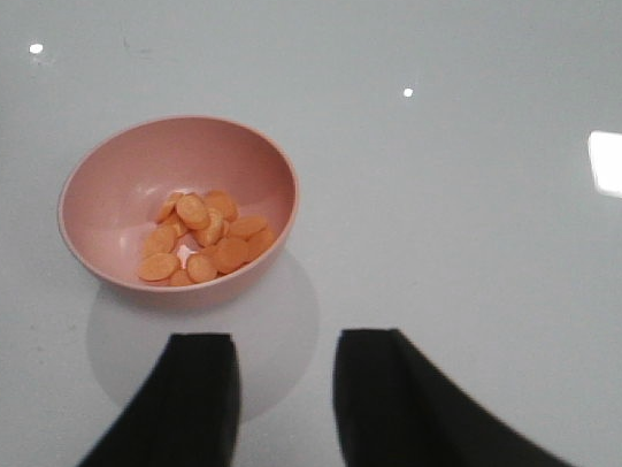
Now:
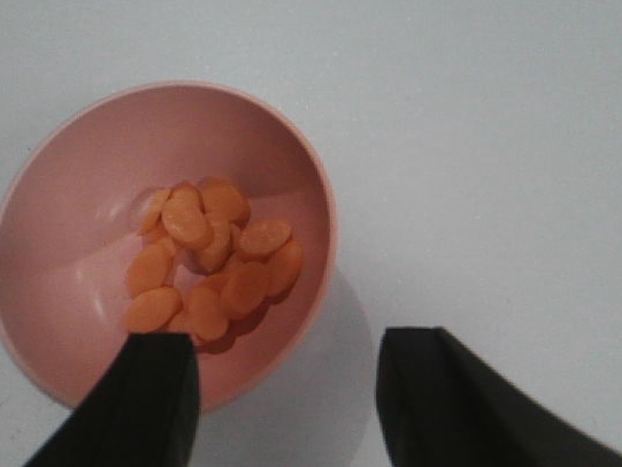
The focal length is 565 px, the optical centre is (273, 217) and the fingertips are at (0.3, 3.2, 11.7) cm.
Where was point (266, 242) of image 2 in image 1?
[248, 229]
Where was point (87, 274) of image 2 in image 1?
[117, 240]
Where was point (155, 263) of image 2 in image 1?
[167, 239]
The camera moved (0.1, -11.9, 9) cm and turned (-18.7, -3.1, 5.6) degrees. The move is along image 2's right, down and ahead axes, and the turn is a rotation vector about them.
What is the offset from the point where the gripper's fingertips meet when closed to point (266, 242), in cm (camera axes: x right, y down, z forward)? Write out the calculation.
Match in image 1: (248, 229)
Lens distortion: small
With the camera's turn undone = (248, 229) rotated by (18.7, 3.1, -5.6) degrees = (270, 40)
Parallax in y = 40 - 242 = -202 px
Pixels from centre = 40 - 217 = -177 px
Depth = (focal length · move down - pixels from centre · move ahead) / parallax = (565 · (-11.9) - (-177) · 9) / (-202) = (-6723.5 - (-1593)) / (-202) = -5130.5 / (-202) = 25.4 cm
Right of the camera = (x - centre x) · depth / focal length = (266 - 273) · 25.4 / 565 = -0.3 cm
Down from the camera = (y - centre y) · depth / focal length = (242 - 217) · 25.4 / 565 = 1.1 cm
Offset = (right, down, depth) - fingertips = (-0.3, 1.1, 25.4) - (0.3, 3.2, 11.7) = (-0.6, -2.1, 13.7) cm
Between the fingers? no
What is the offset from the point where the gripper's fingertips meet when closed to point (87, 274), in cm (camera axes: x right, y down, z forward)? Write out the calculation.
Match in image 1: (117, 240)
Lens distortion: small
With the camera's turn undone = (117, 240) rotated by (18.7, 3.1, -5.6) degrees = (138, 67)
Parallax in y = 67 - 274 = -207 px
Pixels from centre = 67 - 217 = -150 px
Depth = (focal length · move down - pixels from centre · move ahead) / parallax = (565 · (-11.9) - (-150) · 9) / (-207) = (-6723.5 - (-1350)) / (-207) = -5373.5 / (-207) = 26.0 cm
Right of the camera = (x - centre x) · depth / focal length = (87 - 273) · 26.0 / 565 = -8.6 cm
Down from the camera = (y - centre y) · depth / focal length = (274 - 217) · 26.0 / 565 = 2.6 cm
Offset = (right, down, depth) - fingertips = (-8.6, 2.6, 26.0) - (0.3, 3.2, 11.7) = (-8.9, -0.6, 14.3) cm
Between the fingers? no
